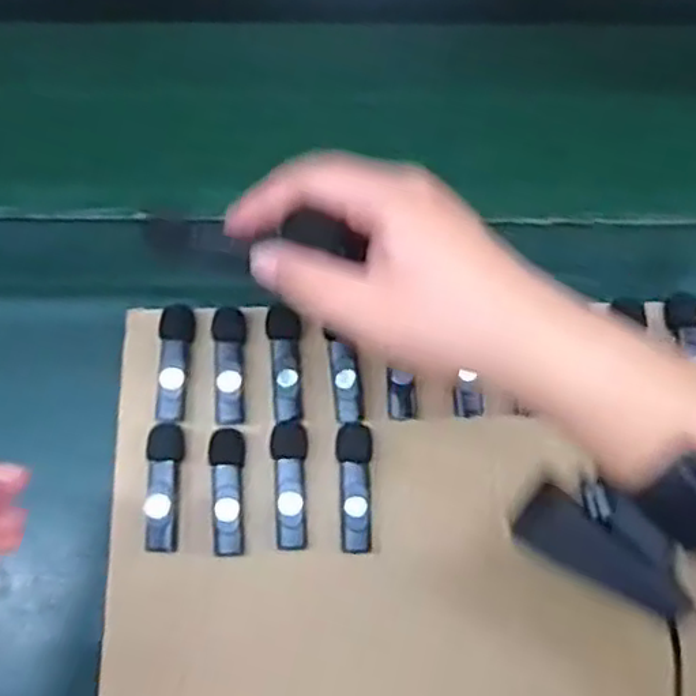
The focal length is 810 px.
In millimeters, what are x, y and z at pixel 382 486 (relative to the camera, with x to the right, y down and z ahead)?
(18, 77, 472)

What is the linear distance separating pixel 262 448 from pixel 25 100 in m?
0.340

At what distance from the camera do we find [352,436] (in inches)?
17.41

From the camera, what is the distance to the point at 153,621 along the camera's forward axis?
1.418 ft

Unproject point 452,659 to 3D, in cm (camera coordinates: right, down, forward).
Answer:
(5.6, 16.6, 45.9)

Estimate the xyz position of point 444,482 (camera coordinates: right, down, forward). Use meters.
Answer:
(0.054, 0.074, 0.470)

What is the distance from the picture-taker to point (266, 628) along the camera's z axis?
0.455 m

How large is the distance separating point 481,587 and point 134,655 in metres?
0.188

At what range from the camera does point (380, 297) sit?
0.972ft

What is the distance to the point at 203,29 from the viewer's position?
1.909ft

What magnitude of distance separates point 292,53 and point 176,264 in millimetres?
200

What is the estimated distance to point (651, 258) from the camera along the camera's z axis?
498 millimetres

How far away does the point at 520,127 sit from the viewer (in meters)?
0.571

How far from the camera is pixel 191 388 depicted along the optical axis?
44.9 cm

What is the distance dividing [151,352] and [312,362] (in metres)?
0.090

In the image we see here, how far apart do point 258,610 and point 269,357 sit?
0.450 feet

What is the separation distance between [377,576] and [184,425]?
0.138m

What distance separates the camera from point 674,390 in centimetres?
28.6
